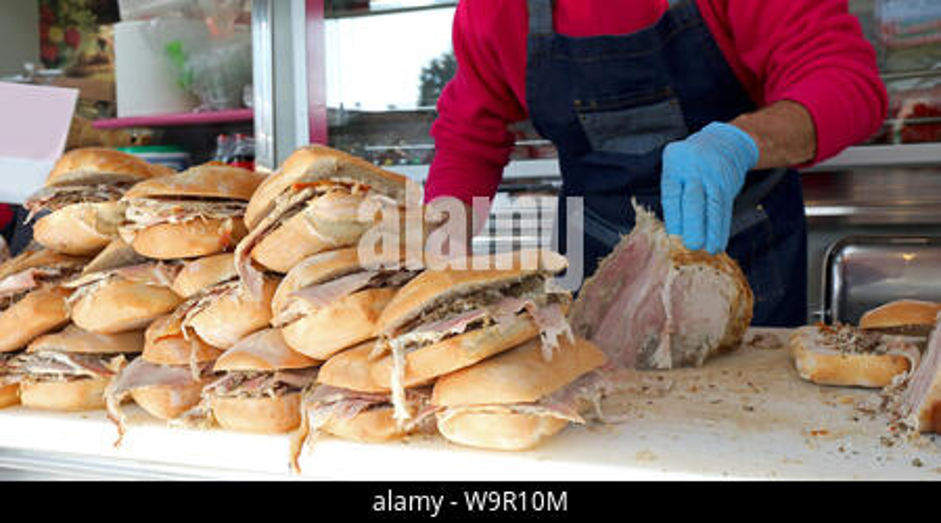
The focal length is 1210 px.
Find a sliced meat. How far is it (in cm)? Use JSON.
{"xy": [661, 302], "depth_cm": 123.7}
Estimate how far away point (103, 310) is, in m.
1.063
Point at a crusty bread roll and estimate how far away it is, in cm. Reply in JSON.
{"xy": [473, 335], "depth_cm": 90.9}
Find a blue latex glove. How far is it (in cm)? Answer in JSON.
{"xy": [705, 185], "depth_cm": 114.8}
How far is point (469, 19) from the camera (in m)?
1.693
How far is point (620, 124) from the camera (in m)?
1.620
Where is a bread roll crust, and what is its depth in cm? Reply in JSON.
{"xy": [517, 375], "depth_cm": 90.6}
